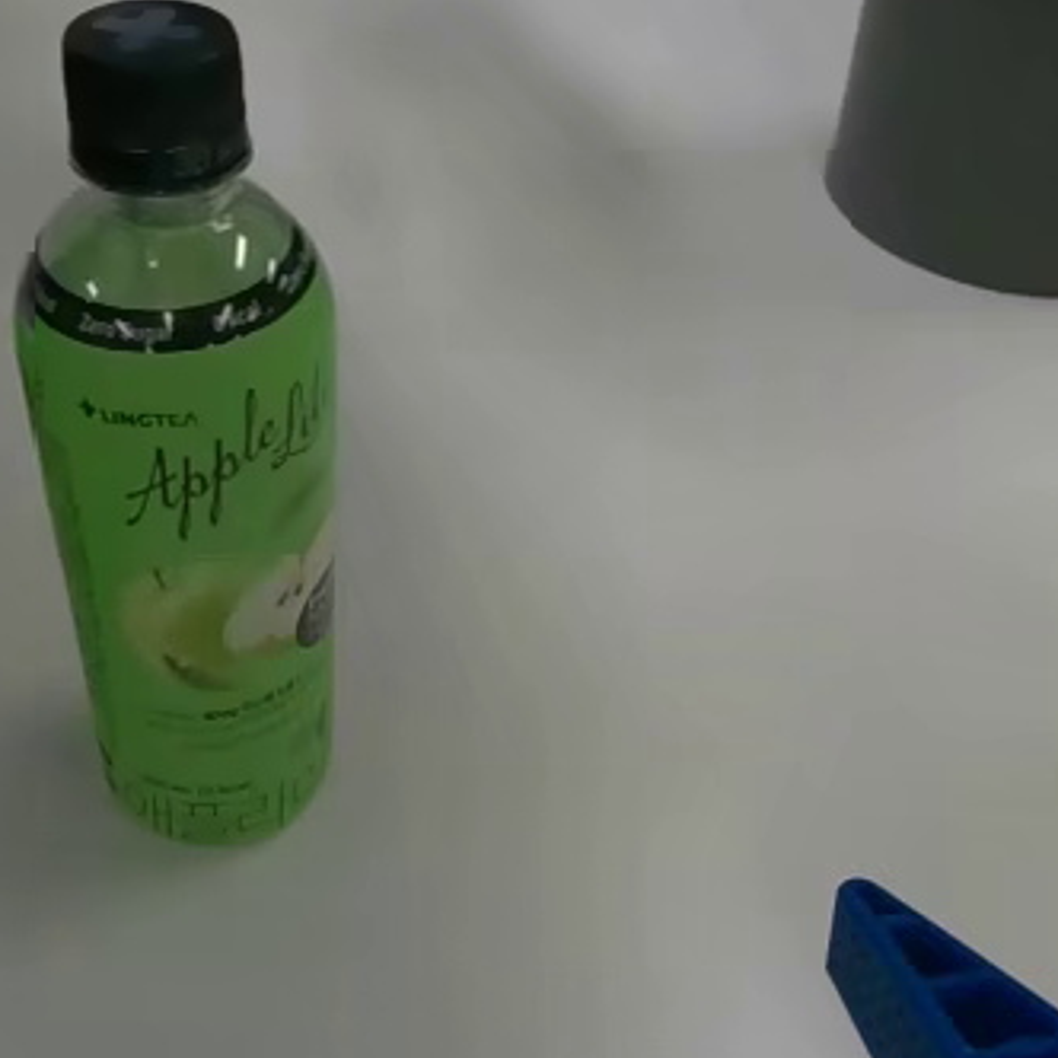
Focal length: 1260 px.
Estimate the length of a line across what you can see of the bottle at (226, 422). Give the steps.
Actual span ≈ 5.9 cm
Edge pixels: (33, 422), (333, 422)
Apparent span = 333 − 33 = 300 px
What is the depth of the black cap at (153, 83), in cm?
21.8
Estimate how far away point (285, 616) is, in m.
0.278
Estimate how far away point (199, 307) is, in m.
0.222
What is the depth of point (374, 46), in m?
0.699
